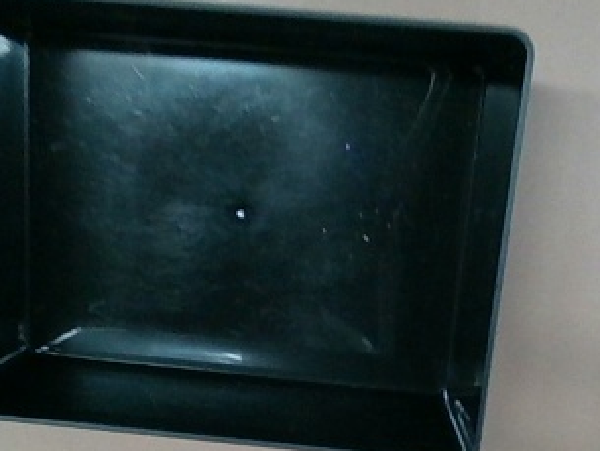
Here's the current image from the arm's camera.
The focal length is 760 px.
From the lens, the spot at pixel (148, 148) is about 21 inches away.
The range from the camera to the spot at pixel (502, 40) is 16 inches.
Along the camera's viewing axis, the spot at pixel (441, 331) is 20 inches out.
